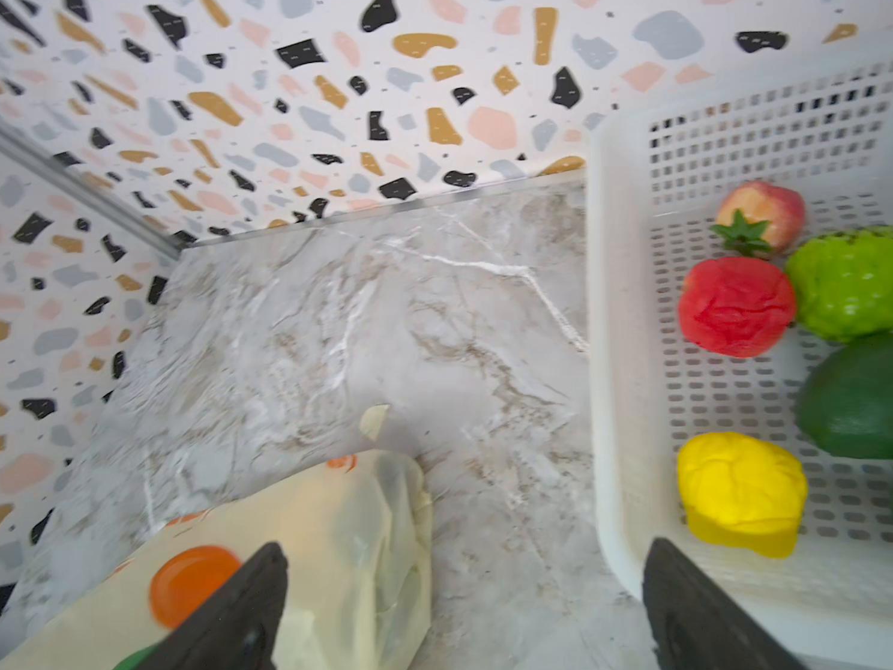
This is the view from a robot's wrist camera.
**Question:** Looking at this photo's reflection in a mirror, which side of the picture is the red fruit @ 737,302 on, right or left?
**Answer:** Left

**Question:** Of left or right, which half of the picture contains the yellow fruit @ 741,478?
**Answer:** Right

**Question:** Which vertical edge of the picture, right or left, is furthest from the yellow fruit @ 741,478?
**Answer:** Left

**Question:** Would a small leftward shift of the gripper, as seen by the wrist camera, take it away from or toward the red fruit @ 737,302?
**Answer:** Away from

